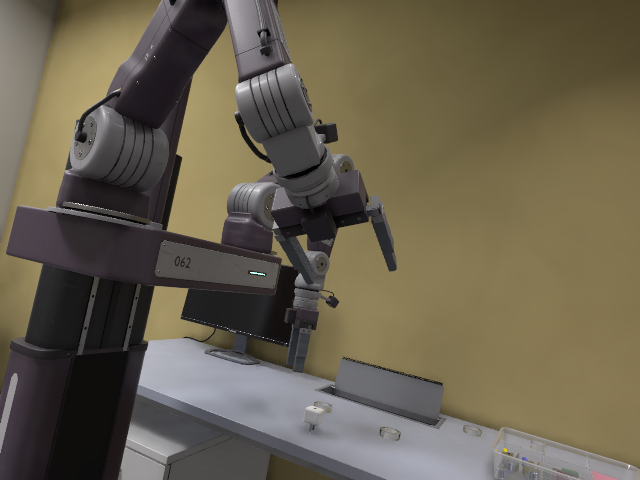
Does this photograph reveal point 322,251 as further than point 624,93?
No

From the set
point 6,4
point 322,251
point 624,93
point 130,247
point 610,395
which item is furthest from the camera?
point 6,4

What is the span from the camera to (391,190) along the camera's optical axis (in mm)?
1621

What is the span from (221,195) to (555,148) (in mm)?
1301

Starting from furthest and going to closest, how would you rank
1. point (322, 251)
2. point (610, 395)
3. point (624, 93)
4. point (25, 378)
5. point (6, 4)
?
point (6, 4), point (624, 93), point (610, 395), point (322, 251), point (25, 378)

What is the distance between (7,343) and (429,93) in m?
2.497

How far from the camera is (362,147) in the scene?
1.696 metres

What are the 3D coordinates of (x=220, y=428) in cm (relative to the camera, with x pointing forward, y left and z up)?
(110.4, 24.8, -46.9)

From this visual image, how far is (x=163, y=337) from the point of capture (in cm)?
196.3

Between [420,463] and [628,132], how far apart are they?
1.136m

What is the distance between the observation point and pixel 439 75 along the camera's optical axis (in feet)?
5.284

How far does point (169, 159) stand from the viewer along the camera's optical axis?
0.866m

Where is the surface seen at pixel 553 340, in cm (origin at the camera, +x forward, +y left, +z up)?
(133.3, -70.2, -30.2)

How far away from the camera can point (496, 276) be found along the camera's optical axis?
4.681 feet

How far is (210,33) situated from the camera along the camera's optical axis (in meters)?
0.588

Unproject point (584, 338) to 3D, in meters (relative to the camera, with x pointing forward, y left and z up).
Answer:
(1.300, -0.775, -0.289)

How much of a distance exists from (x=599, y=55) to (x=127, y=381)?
1625 mm

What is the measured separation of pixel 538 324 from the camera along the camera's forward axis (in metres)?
1.356

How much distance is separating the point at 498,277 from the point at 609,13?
35.66 inches

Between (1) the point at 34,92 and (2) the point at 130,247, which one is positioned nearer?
(2) the point at 130,247

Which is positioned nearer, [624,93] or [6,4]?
[624,93]

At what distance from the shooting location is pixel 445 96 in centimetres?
158.9

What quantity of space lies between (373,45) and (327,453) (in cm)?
147.2
